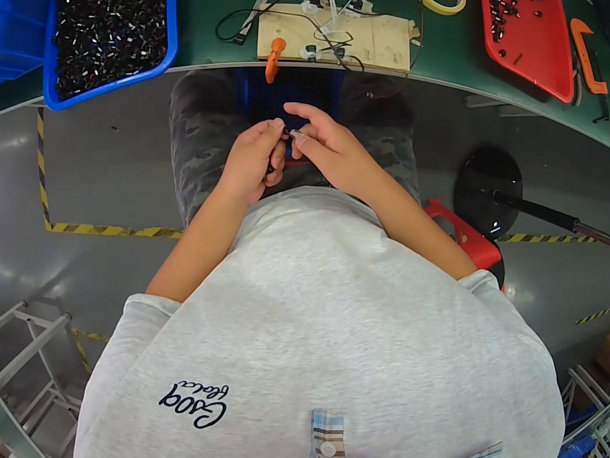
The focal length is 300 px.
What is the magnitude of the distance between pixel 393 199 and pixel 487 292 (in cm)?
17.4

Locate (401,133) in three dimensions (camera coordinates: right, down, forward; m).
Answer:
(0.224, -0.216, 0.630)

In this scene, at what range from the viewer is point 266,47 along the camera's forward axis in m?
0.317

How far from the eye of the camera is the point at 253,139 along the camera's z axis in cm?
39.0

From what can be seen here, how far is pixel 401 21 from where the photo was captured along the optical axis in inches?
12.42

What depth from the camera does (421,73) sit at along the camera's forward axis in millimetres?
362

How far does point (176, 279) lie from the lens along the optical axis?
14.74 inches

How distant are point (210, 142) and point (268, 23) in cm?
26.0

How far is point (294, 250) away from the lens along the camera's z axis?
1.180 feet

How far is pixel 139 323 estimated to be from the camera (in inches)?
11.91

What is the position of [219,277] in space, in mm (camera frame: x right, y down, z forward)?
(-110, 63, 369)

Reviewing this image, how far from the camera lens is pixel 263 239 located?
15.64 inches

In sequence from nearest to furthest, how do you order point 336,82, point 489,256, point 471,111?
point 489,256
point 336,82
point 471,111

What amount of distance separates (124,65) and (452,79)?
471mm

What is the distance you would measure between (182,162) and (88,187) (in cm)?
90.5

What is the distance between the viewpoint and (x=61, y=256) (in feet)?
3.723

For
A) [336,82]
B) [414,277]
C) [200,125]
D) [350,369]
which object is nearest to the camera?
[350,369]

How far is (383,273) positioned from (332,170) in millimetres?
138

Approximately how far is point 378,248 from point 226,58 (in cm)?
31.8

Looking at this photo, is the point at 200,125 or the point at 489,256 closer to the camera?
the point at 200,125

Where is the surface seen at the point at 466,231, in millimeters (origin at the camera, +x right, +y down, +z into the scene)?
(519, 9, 846)

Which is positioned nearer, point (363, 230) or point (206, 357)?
point (206, 357)

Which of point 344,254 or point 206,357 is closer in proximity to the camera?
point 206,357
